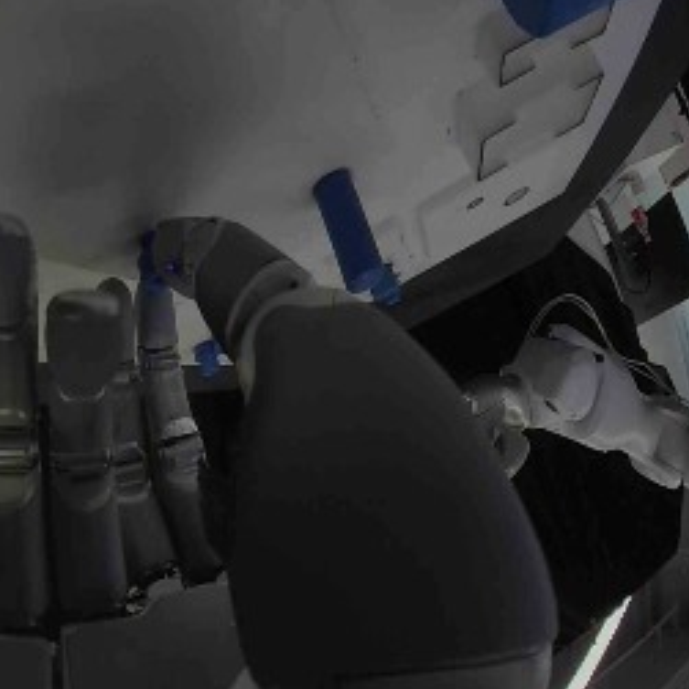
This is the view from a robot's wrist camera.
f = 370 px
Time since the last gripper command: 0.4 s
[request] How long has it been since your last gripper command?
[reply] It has been 0.4 seconds since my last gripper command.
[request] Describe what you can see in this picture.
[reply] My dark grey robotic fingers reach over a pale surface with several blue objects and a few outlined shapes on it, while a white robotic hand or arm is visible to the right.
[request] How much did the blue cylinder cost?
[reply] Can't tell from the photo
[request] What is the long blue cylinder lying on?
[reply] The pale, flat surface
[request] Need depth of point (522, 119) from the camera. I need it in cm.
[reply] 15.3
